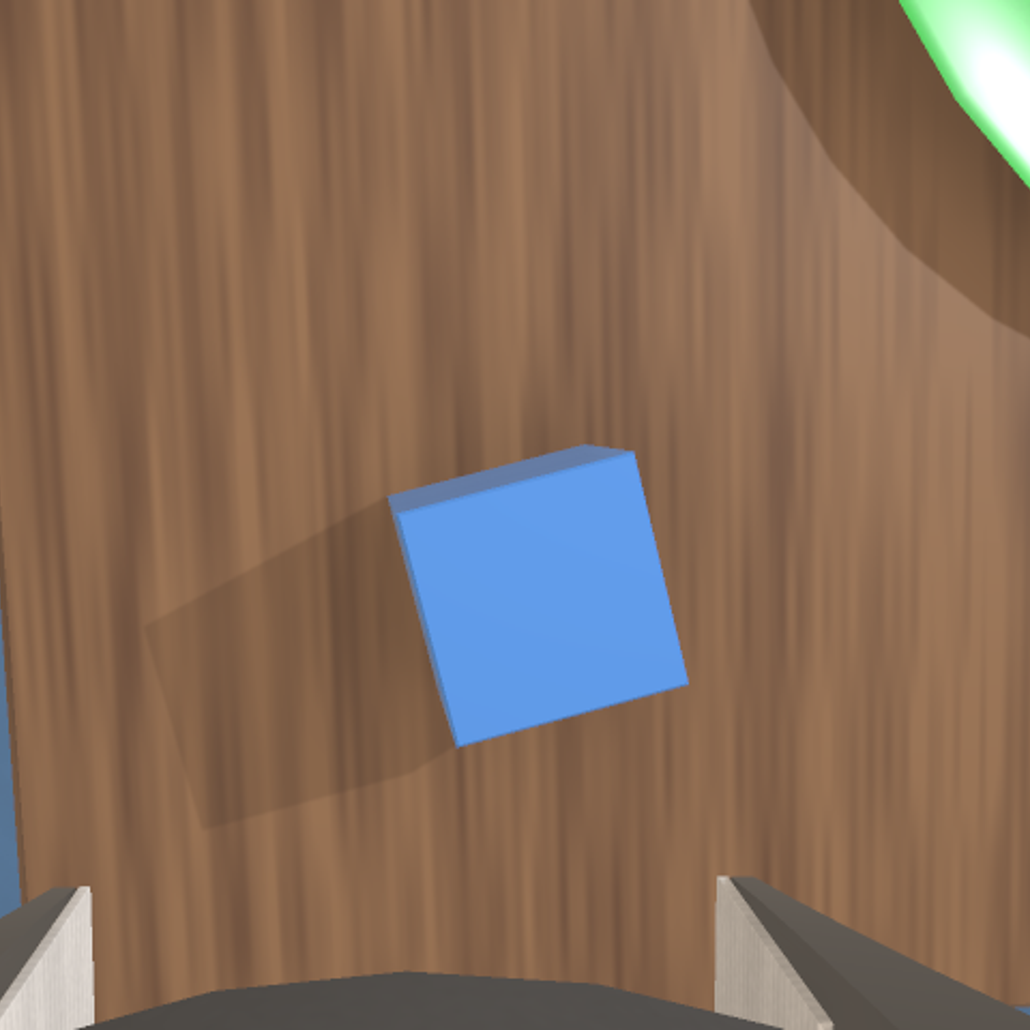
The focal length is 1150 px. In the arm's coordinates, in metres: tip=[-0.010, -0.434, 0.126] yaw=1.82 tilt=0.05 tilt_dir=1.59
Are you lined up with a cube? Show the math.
Cube: pixel (539, 591)
Going straight down, the gripper lands at: (380, 717)
Offset right in the image ≈ 0.026 m
Offset up in the image ≈ 0.033 m
Image right, in the arm's axes = (cos(yaw), sin(yaw)) = (cos(1.82), sin(1.82)) = (-0.247, 0.969)
Image up, in the arm's axes = (-sin(yaw), cos(yaw)) = (-0.969, -0.247)
Move = offset right * image right + offset up * image up = 0.026 * (-0.247, 0.969) + 0.033 * (-0.969, -0.247) = (-0.038, 0.017) m
Target = tip + move = (-0.010, -0.434) + (-0.038, 0.017) = (-0.048, -0.417) m
Distance to move = sqrt((-0.038)^2 + 0.017^2) = 0.042 m
Lined up (within 0.02 m)? 0.042 >= 0.02, so no
